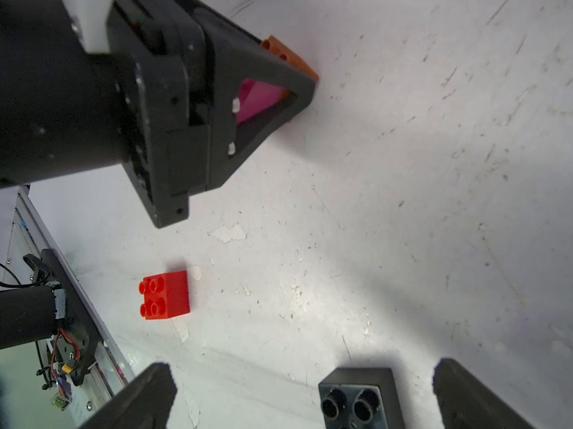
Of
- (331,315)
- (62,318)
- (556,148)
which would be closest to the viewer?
(556,148)

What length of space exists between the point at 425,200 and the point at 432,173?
0.012m

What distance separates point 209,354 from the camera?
212 millimetres

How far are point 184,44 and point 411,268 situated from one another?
0.412 feet

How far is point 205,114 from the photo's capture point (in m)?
0.106

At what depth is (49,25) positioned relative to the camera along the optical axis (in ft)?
0.295

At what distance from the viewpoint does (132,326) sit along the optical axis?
0.280 meters

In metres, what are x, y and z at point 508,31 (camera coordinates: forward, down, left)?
(0.113, -0.071, -0.092)

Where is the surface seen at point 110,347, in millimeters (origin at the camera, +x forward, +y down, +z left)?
(313, 134, 190)

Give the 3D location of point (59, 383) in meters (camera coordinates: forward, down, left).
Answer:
(0.317, 0.172, 0.246)

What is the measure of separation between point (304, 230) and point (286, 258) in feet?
0.067

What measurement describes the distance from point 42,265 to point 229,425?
1.189 feet

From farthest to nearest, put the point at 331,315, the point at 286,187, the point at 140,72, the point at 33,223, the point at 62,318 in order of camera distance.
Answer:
the point at 33,223 → the point at 62,318 → the point at 286,187 → the point at 331,315 → the point at 140,72

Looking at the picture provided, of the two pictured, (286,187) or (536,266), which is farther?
(286,187)

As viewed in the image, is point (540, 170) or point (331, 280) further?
point (331, 280)

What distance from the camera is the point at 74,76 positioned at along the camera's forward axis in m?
0.091

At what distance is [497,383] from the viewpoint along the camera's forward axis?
4.30 inches

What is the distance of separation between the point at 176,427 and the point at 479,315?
0.786 ft

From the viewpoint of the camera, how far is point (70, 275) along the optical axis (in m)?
0.386

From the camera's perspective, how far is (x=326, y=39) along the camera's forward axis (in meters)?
0.165

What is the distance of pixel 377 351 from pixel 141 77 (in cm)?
14.4

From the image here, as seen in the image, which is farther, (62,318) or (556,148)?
(62,318)

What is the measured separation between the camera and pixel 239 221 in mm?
201
